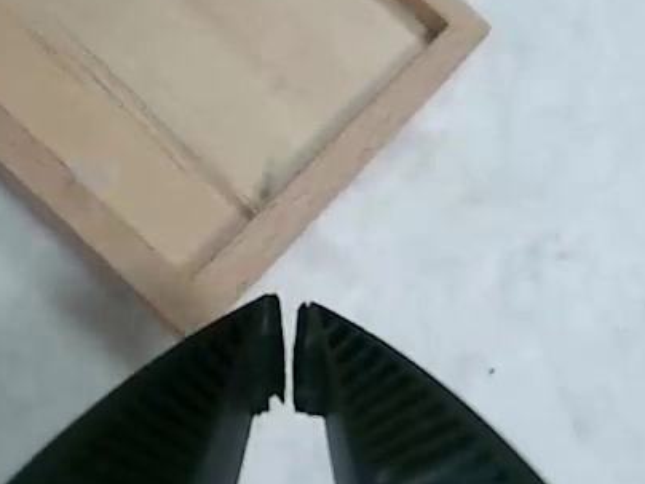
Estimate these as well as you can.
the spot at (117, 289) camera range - 0.174 metres.
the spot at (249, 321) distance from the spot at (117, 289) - 0.064 metres.
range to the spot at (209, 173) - 0.186 metres.
